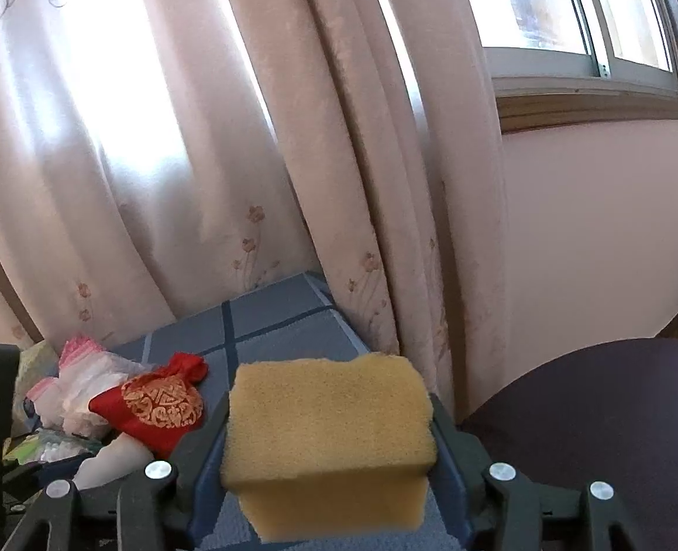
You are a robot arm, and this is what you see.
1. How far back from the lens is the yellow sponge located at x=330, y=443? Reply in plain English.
0.089 metres from the camera.
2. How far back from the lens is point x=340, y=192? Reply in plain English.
It's roughly 0.288 metres from the lens.
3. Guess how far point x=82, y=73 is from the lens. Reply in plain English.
0.276 metres from the camera.
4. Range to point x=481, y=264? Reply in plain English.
The depth is 0.389 metres.
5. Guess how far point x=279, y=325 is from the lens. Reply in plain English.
0.339 metres.
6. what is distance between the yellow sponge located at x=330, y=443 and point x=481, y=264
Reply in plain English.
Around 0.347 metres, point to point.
